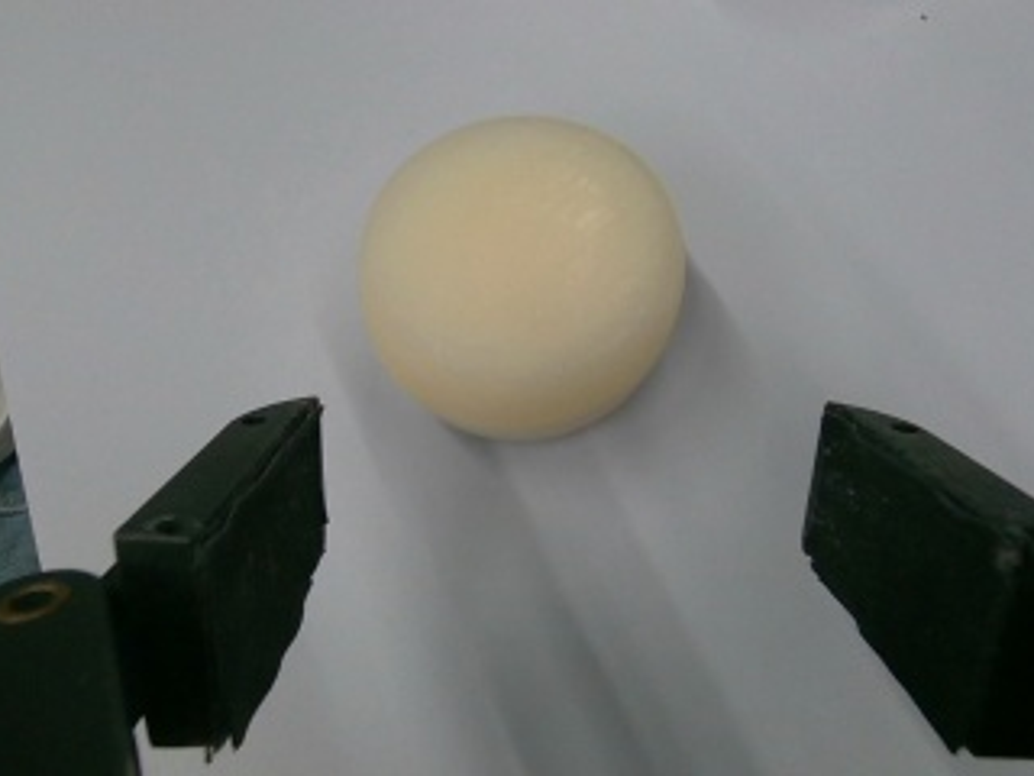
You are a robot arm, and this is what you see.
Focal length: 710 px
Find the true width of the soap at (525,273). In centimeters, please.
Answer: 6.1
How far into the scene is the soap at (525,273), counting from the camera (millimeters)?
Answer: 126
